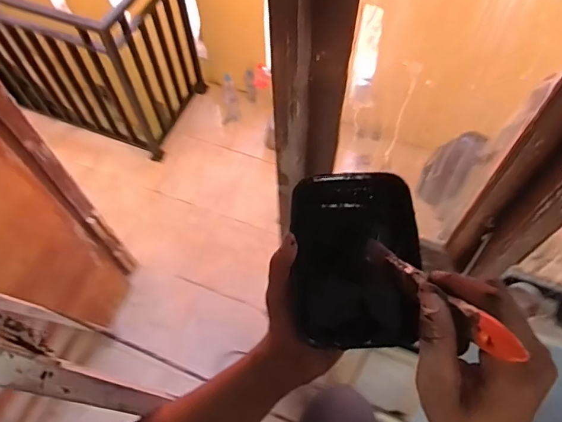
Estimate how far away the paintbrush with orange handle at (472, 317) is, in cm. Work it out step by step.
Endpoints: (365, 254), (527, 361)
Physical size ≈ 13.1 cm
Apparent size = sqrt((527 - 365)^2 + (361 - 254)^2) = 194 px
Focal length ≈ 460 px
Distance from the camera = focal length * physical size / apparent size = 460 * 13.1 / 194 = 31.1 cm
